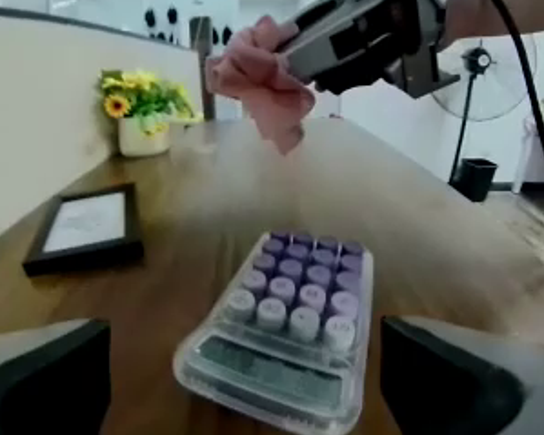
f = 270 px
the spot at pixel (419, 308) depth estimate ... 205 millimeters
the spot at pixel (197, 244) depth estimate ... 268 millimeters
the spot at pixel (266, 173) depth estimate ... 443 millimeters
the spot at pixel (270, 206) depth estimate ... 344 millimeters
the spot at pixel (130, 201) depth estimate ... 313 millimeters
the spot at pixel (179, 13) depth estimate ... 2891 millimeters
